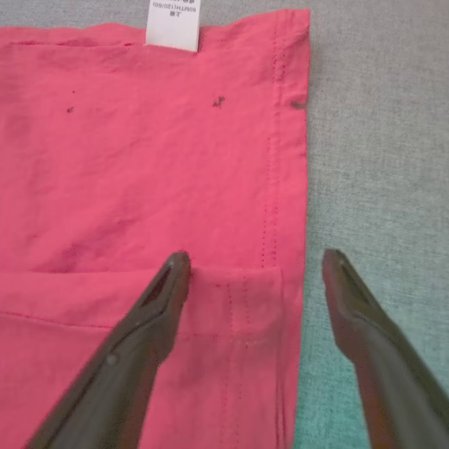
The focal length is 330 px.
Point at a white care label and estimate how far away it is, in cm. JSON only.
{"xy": [172, 17], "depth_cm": 16.5}
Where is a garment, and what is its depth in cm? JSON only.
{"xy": [55, 167], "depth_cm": 14.7}
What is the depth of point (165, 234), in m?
0.133
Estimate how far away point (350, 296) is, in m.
0.087
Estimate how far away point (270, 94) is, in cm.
15.8
